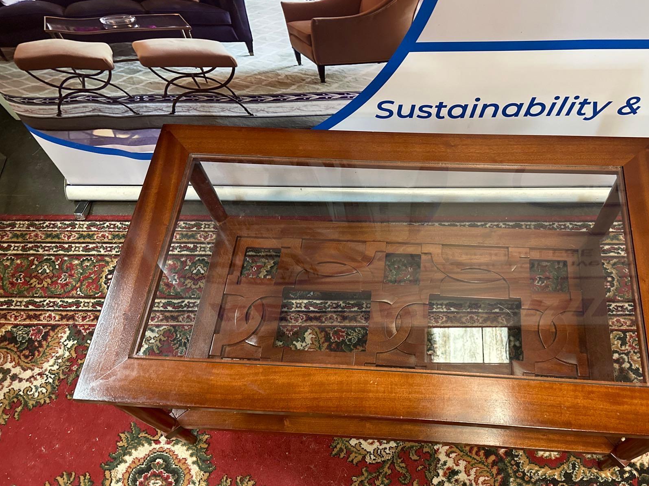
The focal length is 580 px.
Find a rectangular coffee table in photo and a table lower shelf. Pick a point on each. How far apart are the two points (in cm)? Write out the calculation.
Rectangular coffee table in photo: at (401, 291), depth: about 123.5 cm
Table lower shelf: at (398, 432), depth: about 125.7 cm
Difference in the image plane: about 30.8 cm
Depth difference = 125.7 - 123.5 = 2.2 cm
Straight-line distance = sqrt(difference in the image plane^2 + depth difference^2) = sqrt(30.8^2 + 2.2^2) = 30.9 cm
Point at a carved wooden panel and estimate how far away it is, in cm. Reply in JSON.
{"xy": [414, 299], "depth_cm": 121.8}
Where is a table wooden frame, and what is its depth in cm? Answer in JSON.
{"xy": [381, 388], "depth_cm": 98.5}
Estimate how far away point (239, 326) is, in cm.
117.2
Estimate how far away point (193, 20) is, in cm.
124.2
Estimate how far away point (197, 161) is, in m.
1.224
